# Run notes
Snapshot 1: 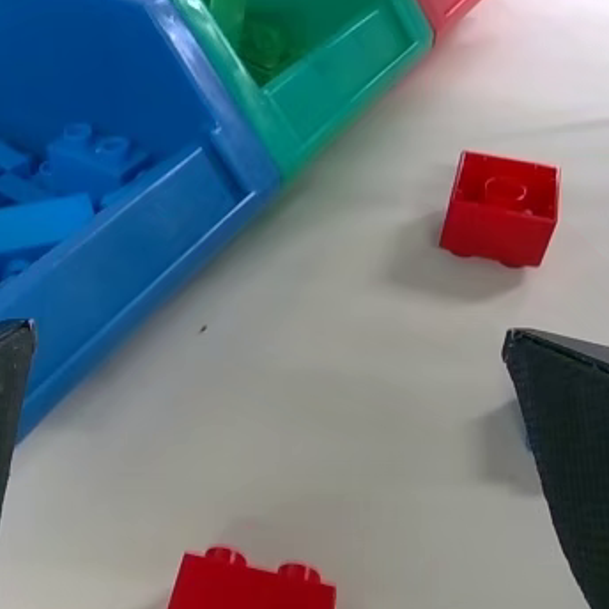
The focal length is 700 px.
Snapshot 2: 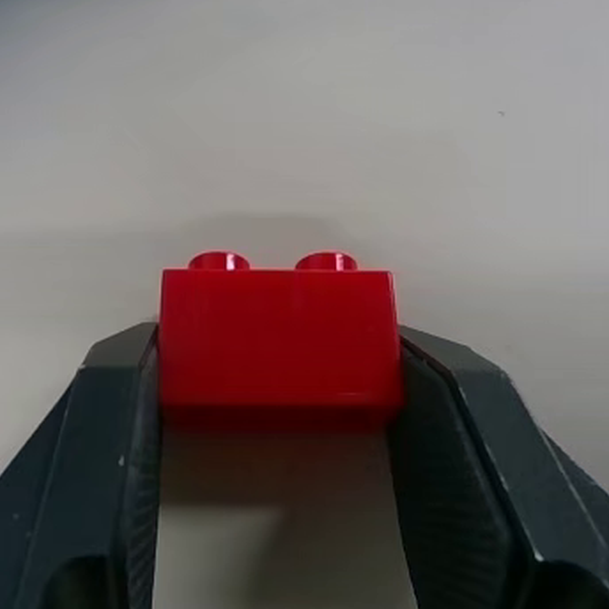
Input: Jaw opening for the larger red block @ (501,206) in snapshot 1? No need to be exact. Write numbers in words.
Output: Thirty-three millimetres.
